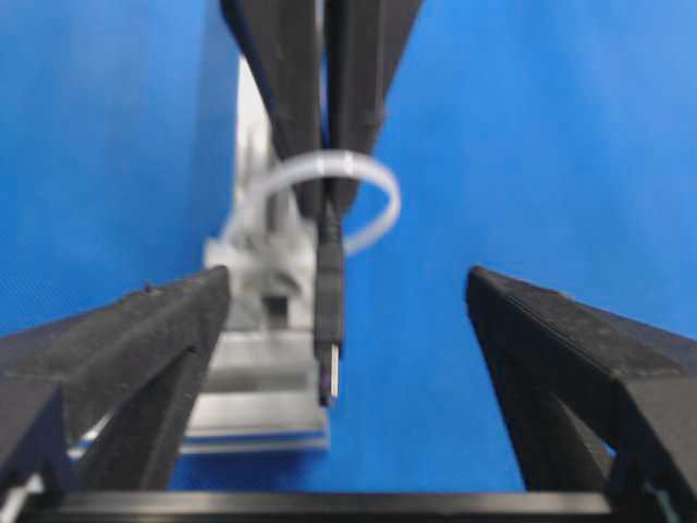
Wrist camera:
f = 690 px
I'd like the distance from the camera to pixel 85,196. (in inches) 10.0 inches
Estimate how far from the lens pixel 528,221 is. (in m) 0.252 metres
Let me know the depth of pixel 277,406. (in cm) 18.8 centimetres
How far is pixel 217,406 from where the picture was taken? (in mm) 188 millimetres
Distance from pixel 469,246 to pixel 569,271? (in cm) 3.5 centimetres
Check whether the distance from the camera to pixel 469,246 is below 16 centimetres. No
